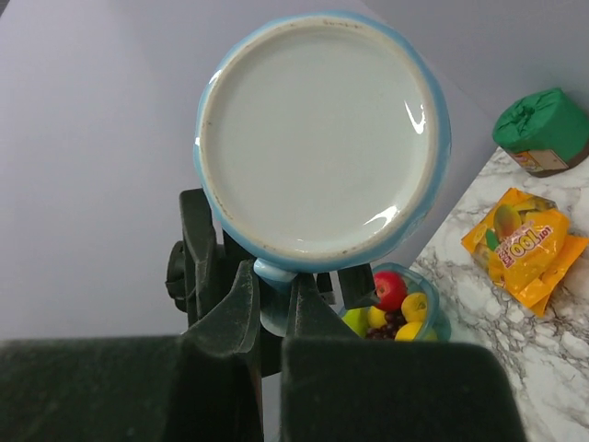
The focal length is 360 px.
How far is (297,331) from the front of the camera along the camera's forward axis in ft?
0.261

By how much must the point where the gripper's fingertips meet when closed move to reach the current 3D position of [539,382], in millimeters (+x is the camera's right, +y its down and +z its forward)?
(320, 187, 313)

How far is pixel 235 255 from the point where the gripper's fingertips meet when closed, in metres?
0.115

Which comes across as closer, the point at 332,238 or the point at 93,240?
the point at 332,238

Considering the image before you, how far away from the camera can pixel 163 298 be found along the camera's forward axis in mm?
741

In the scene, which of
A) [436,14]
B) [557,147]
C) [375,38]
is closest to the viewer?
[375,38]

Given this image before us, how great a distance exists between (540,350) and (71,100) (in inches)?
33.82

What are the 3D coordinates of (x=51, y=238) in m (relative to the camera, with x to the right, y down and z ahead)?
(-0.477, 0.031, 0.694)

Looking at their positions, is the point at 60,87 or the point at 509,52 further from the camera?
the point at 60,87

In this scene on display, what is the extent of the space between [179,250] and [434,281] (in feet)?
1.855

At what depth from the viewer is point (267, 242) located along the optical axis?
0.353ft

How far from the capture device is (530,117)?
591 millimetres

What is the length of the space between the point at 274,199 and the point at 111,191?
0.688m

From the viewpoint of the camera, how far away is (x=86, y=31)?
0.639m

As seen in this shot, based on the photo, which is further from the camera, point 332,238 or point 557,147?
point 557,147

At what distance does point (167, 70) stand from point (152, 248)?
0.345 metres

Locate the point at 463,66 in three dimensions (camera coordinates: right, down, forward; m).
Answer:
(0.333, -0.312, 0.716)

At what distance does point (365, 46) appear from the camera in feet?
0.347

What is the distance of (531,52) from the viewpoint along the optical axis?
565 mm

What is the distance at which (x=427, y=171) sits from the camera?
10.2cm

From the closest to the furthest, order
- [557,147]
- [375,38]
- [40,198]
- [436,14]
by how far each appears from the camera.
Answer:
[375,38] → [557,147] → [436,14] → [40,198]

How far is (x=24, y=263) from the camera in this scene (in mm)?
694

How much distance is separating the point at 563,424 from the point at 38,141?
0.907 metres

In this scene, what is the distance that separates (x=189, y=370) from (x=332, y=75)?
0.093m

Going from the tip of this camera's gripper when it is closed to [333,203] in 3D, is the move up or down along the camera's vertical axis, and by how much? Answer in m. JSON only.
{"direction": "up", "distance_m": 0.025}

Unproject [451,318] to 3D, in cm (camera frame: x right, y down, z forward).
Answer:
(27.6, 17.0, 64.2)

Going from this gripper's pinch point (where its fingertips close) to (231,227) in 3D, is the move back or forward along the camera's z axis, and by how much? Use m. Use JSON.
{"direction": "back", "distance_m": 0.039}
